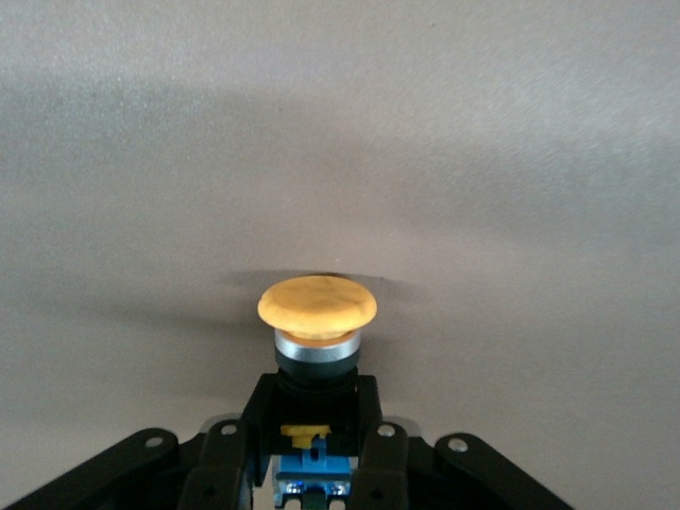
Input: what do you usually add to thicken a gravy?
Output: Flour or cornstarch
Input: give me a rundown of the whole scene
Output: A yellow mushroom-style push button with a silver collar and black body sits between two black gripper arms at the bottom of the frame. A blue block with metal screws is visible below it. The rest of the view is a plain greyish surface with soft shadows.
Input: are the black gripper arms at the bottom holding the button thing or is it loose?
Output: Held between the arms
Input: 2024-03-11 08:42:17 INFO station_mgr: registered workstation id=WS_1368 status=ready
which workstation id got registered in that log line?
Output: WS_1368
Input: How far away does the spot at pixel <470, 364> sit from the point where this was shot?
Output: ~16.6 centimetres
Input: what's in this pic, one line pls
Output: A black gripper with a yellow mushroom-head push button between its arms, against a plain grey surface.
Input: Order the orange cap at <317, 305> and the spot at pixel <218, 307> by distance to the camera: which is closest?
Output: the orange cap at <317, 305>
